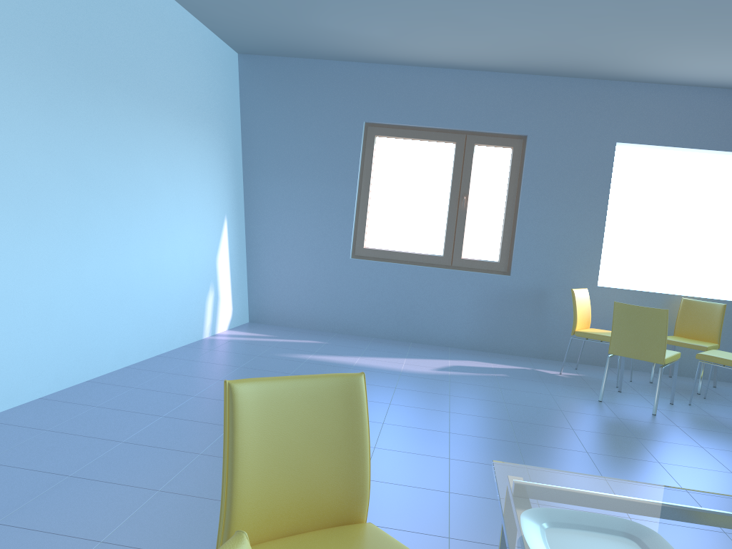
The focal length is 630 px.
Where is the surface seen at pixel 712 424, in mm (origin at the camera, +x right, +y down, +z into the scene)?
(2222, 961, 4068)

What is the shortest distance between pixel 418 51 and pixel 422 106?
61cm

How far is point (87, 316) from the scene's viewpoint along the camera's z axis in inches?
139

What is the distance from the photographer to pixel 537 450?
3201 mm

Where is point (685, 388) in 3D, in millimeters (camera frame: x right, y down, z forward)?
(2571, 917, 5096)

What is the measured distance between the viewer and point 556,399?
4301 mm

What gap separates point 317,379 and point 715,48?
4307mm

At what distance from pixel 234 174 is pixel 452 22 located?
2.40 m

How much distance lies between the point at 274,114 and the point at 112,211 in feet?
8.50

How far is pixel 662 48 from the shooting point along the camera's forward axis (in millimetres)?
4502

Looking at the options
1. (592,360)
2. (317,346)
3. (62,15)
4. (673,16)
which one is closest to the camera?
(62,15)

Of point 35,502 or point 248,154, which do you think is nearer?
point 35,502

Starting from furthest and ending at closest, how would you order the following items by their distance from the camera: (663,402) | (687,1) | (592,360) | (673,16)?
(592,360), (663,402), (673,16), (687,1)

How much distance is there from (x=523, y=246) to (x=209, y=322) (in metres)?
2.81

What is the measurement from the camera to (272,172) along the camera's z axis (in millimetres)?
5943

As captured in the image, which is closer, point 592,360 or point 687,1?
point 687,1

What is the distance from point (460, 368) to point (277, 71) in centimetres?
318

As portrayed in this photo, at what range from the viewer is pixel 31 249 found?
304cm

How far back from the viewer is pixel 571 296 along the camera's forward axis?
5.66 meters

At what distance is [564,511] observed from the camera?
3.42ft

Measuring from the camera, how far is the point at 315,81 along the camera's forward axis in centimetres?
583

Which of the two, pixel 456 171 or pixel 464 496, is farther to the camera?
pixel 456 171

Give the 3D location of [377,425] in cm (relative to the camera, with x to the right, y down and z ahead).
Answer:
(6, 80, 333)
